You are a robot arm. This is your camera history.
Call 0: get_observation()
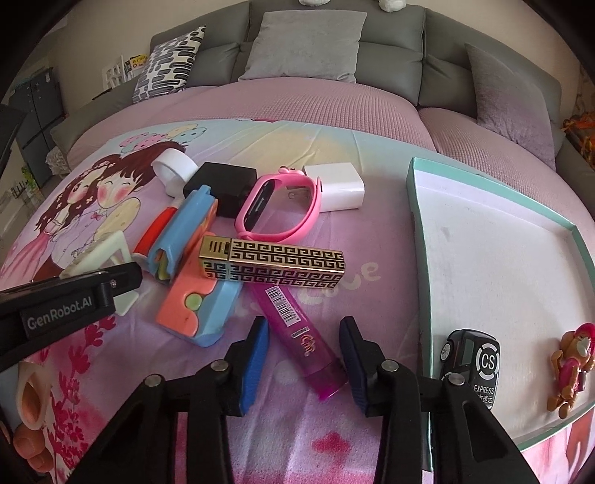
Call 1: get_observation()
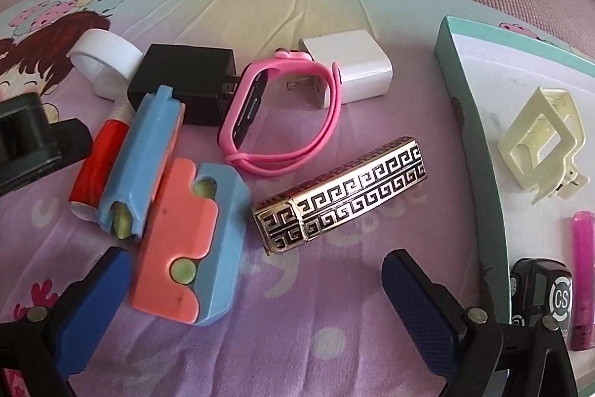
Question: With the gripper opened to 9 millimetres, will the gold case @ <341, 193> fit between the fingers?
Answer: no

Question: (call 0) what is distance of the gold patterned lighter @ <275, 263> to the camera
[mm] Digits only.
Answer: 117

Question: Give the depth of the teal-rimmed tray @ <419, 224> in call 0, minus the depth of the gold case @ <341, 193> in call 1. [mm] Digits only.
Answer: 20

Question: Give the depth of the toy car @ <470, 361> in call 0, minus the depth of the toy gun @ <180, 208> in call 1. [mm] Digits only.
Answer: -42

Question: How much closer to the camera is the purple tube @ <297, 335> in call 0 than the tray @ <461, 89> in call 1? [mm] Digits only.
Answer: 21

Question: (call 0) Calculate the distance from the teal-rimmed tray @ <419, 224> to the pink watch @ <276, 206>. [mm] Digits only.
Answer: 110

